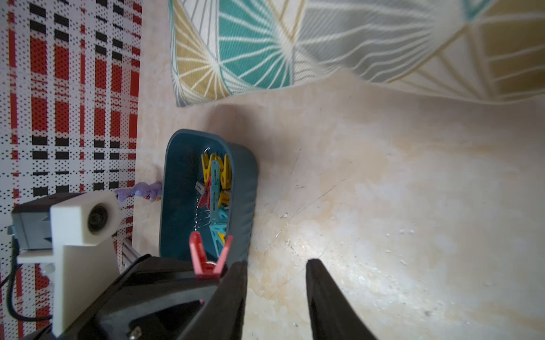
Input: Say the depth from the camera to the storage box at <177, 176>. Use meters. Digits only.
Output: 0.34
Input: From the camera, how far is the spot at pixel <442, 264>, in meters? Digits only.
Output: 0.18
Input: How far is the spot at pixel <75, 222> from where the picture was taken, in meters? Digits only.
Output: 0.13
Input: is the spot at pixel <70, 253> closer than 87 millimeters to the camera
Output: Nope
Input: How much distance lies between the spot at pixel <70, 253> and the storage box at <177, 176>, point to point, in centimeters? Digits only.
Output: 21
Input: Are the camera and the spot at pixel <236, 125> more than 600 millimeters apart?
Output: Nope
